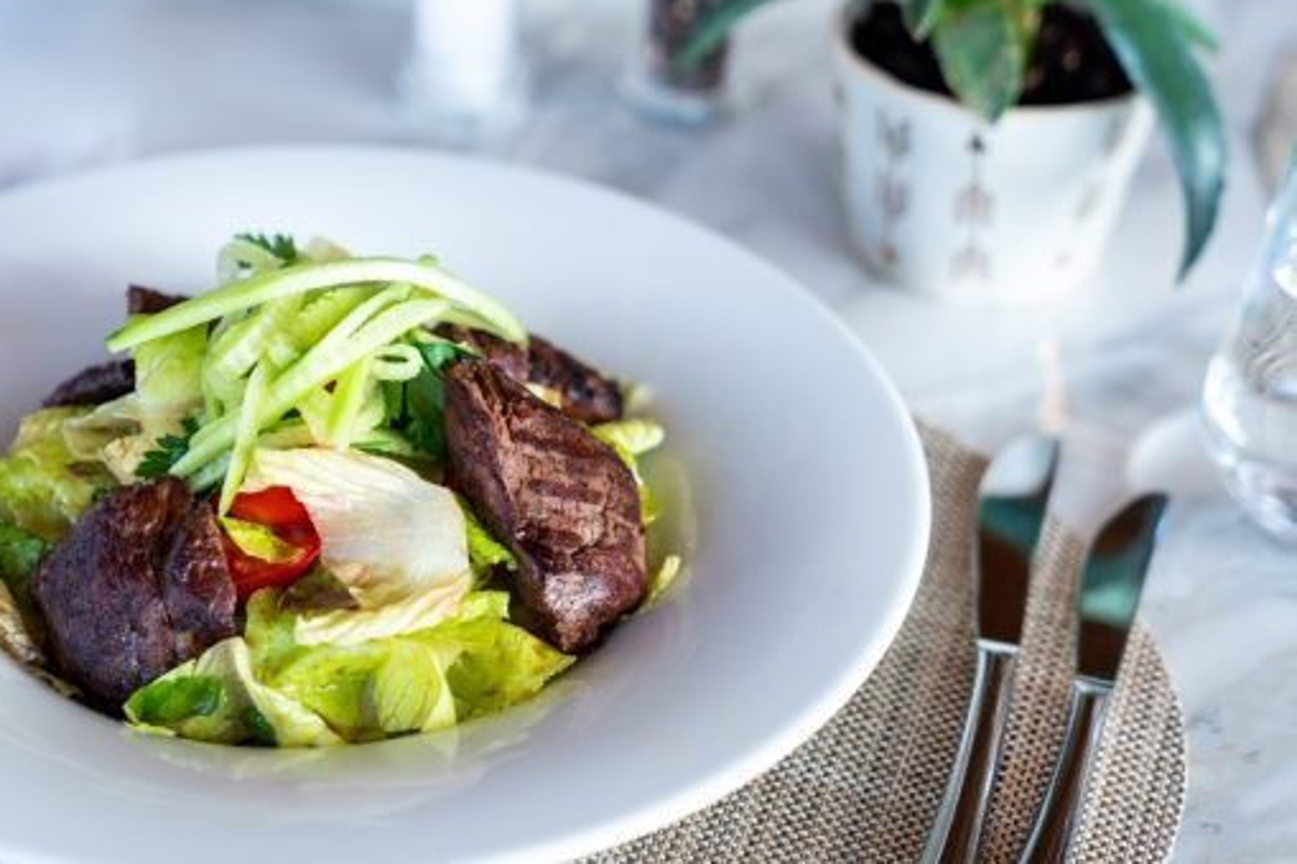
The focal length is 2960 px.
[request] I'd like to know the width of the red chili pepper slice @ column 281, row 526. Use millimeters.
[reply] 24 mm
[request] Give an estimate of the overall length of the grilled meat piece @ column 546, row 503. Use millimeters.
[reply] 70 mm
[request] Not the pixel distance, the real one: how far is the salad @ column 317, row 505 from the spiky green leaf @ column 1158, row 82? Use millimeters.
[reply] 274 mm
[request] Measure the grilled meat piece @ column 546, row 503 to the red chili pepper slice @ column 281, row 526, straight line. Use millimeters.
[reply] 63 mm
